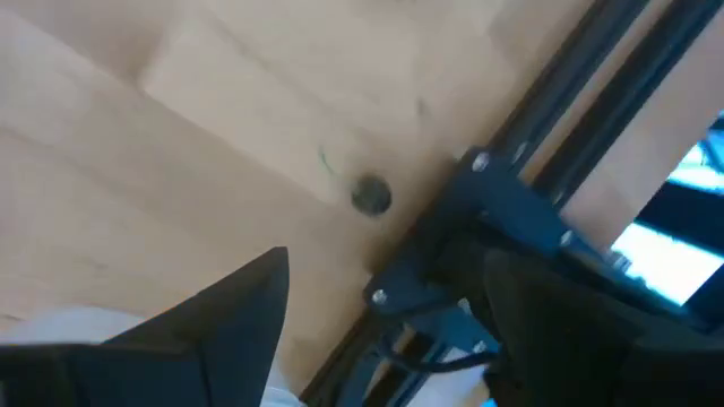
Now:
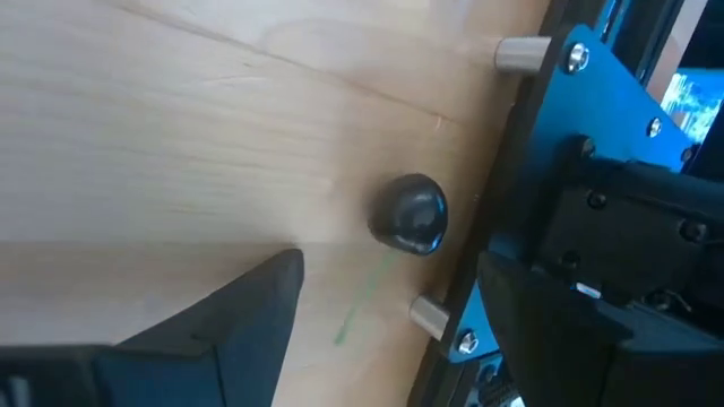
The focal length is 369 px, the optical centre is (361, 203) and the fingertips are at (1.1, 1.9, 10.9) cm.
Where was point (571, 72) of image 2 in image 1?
[474, 171]
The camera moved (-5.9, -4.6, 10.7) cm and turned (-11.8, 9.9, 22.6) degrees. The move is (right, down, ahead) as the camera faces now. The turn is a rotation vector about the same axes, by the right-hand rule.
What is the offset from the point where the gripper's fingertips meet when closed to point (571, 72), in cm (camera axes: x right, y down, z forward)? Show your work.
Match in image 1: (474, 171)
Lens distortion: small
Without the rotation = (474, 171) rotated by (11.8, -9.9, -22.6) degrees = (376, 66)
Disparity in x = 376 - 571 = -195 px
Pixels from centre = 376 - 361 = 15 px
Depth = (focal length · move right - pixels from centre · move ahead) / disparity = (369 · (-5.9) - 15 · 10.7) / (-195) = (-2177.1 - 160.5) / (-195) = -2337.6 / (-195) = 12.0 cm
Right of the camera = (x - centre x) · depth / focal length = (571 - 361) · 12.0 / 369 = 6.8 cm
Down from the camera = (y - centre y) · depth / focal length = (72 - 203) · 12.0 / 369 = -4.3 cm
Offset = (right, down, depth) - fingertips = (6.8, -4.3, 12.0) - (1.1, 1.9, 10.9) = (5.7, -6.2, 1.1) cm
If I closed now, would that point be between the fingertips? no
